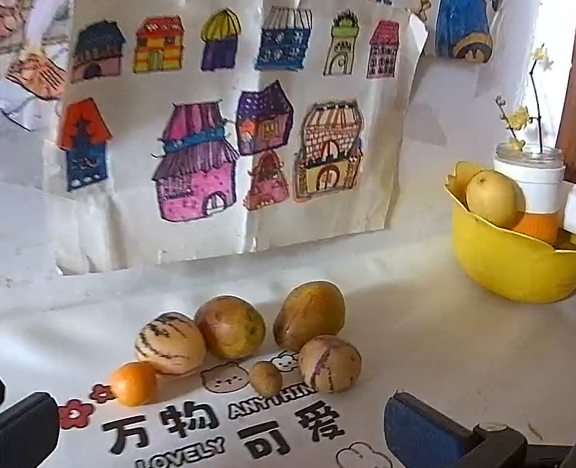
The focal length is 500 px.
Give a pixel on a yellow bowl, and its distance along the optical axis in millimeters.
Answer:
(523, 257), 476 millimeters

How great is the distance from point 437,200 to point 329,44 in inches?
10.31

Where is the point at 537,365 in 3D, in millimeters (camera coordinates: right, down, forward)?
(249, 122, 441)

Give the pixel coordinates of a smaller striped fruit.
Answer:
[329, 363]

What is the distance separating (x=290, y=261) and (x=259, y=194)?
95 millimetres

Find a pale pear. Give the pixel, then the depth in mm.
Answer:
(494, 198), 469 mm

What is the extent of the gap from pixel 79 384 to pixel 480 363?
35.5 cm

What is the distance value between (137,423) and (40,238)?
192 mm

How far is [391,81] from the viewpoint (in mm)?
510

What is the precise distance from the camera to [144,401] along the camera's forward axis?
35.0 centimetres

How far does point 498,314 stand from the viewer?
50.9 cm

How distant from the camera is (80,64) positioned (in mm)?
351

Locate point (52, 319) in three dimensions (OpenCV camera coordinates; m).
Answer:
(-0.217, 0.078, 0.428)

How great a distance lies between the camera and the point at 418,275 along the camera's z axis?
1.848ft

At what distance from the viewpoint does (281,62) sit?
0.44 m

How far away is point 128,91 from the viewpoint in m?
0.39

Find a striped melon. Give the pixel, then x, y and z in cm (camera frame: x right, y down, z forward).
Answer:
(170, 343), at (-8.8, 8.2, 36.6)

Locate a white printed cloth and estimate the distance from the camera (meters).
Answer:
(519, 372), 0.431 meters

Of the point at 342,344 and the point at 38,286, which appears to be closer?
the point at 342,344

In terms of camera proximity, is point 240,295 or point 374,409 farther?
point 240,295

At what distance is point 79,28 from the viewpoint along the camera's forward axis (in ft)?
1.07

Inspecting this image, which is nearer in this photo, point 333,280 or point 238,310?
point 238,310
